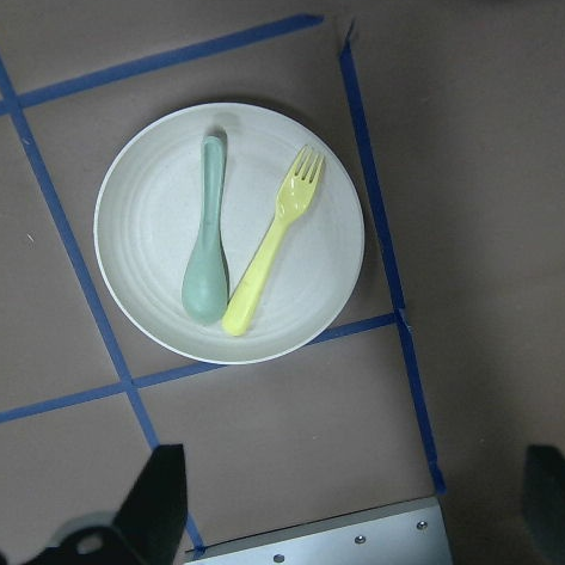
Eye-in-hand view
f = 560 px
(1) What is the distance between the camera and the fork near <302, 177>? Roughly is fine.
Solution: Maybe 41 centimeters.
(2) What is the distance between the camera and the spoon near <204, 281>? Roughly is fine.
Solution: Maybe 43 centimeters.
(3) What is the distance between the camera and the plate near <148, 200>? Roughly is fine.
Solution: Maybe 42 centimeters.
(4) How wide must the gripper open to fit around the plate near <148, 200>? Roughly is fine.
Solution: About 20 centimeters across.
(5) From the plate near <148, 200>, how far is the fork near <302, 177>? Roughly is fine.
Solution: I get 12 centimeters.
